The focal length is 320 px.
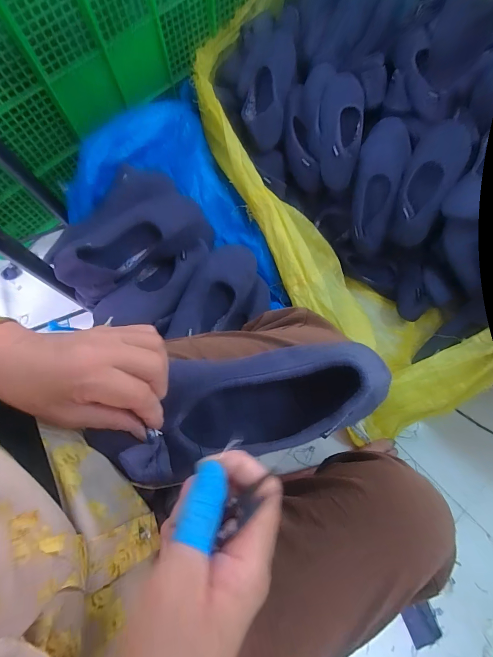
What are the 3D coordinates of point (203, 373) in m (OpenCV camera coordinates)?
(-0.037, 0.039, 0.273)

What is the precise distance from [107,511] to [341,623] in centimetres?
20.8

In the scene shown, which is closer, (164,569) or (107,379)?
(164,569)

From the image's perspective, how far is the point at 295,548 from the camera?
0.911 ft

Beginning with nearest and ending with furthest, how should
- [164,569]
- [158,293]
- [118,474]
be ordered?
1. [164,569]
2. [118,474]
3. [158,293]

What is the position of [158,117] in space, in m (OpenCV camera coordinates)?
(-0.191, -0.460, 0.693)

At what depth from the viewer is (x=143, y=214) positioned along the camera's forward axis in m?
0.526

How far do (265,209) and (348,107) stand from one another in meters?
0.310

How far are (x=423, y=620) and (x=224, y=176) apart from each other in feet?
3.356

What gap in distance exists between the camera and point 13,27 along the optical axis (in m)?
0.561

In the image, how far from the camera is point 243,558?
0.511ft

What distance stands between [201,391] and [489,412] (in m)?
0.814

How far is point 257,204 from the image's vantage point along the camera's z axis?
658 millimetres

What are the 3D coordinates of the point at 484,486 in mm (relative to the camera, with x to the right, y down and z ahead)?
(539, 358, 721)

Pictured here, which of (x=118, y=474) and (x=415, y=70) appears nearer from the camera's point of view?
(x=118, y=474)

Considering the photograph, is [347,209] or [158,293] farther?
[347,209]

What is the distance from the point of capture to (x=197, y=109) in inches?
29.07

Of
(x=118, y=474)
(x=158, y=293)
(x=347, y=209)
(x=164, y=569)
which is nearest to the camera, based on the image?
(x=164, y=569)

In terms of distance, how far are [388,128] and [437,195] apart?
0.198 meters

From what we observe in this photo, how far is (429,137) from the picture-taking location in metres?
0.676

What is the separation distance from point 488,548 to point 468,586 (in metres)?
0.090

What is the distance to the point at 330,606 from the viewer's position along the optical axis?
0.853 feet

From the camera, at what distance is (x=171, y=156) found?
0.681 m
